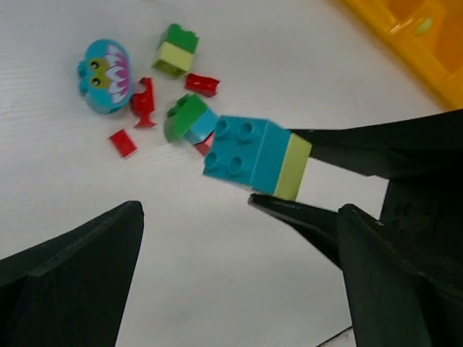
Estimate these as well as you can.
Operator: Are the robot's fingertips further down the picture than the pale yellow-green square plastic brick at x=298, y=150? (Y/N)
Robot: Y
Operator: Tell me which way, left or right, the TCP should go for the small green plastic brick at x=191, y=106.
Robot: left
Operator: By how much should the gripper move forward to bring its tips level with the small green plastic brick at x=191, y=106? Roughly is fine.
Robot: roughly 204 mm
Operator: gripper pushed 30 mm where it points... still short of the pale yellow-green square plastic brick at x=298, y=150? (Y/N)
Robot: Y
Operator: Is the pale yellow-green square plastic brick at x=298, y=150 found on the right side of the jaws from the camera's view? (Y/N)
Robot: Y
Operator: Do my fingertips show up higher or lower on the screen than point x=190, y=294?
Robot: higher
